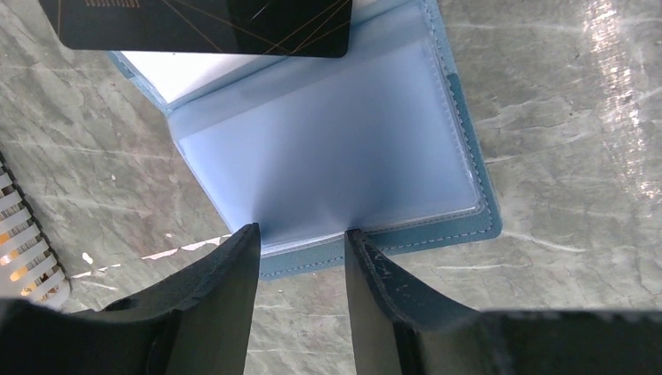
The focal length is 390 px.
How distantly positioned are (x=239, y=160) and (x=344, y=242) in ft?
0.158

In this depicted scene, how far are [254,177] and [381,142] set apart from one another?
4.8cm

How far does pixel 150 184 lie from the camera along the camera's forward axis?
0.169 m

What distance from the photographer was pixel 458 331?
0.039m

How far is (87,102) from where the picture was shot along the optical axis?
159 mm

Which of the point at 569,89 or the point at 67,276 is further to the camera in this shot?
the point at 67,276

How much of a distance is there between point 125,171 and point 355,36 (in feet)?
0.399

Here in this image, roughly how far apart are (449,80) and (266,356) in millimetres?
162

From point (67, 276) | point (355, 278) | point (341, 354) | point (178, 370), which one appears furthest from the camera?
point (67, 276)

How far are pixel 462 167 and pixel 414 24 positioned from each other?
0.046 m

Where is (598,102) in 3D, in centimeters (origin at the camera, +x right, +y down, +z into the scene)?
(7.9, -2.5, 11.5)

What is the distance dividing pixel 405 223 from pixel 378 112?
0.042 metres

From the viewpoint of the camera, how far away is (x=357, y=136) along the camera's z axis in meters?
0.123

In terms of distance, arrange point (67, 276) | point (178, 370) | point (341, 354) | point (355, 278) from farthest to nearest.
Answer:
point (67, 276) → point (341, 354) → point (355, 278) → point (178, 370)

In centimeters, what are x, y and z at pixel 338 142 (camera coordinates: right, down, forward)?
(0.2, -1.5, 12.5)

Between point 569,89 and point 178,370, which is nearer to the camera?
point 178,370

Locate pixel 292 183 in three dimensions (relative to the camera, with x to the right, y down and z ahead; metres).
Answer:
(-0.014, -0.001, 0.137)

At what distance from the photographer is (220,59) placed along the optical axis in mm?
122

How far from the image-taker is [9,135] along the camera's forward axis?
6.99 inches

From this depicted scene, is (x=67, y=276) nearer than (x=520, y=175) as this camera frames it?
No

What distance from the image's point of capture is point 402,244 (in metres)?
0.143

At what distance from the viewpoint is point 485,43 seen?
0.115m

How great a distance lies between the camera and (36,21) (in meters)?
0.148
